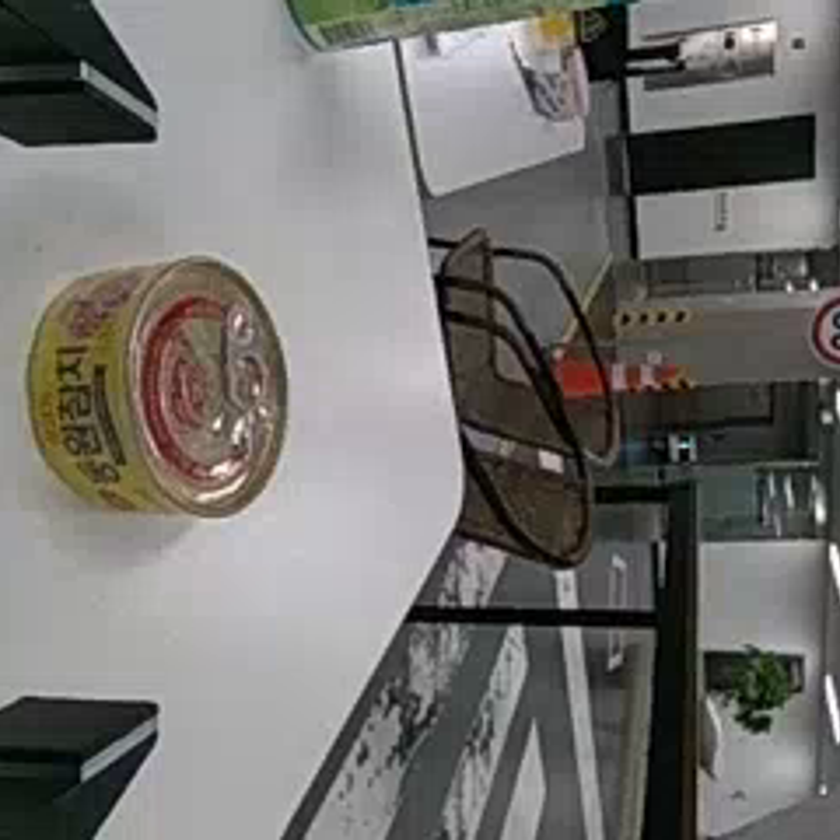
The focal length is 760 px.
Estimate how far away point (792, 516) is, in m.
9.018
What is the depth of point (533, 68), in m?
1.289
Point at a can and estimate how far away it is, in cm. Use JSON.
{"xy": [155, 379], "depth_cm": 20.0}
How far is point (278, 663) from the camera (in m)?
0.306
